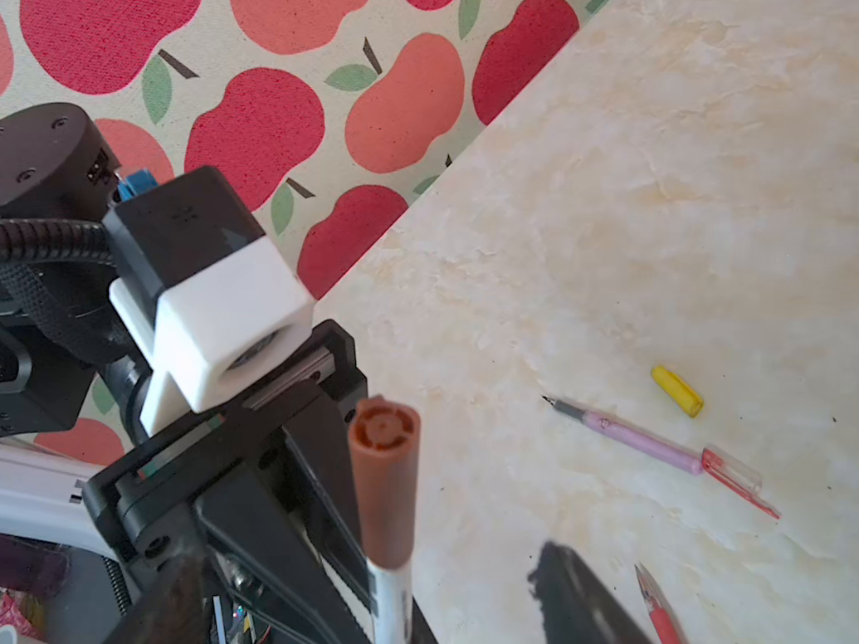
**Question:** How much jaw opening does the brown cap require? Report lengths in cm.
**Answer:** Approximately 1.0 cm

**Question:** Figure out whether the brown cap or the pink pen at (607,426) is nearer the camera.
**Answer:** The brown cap

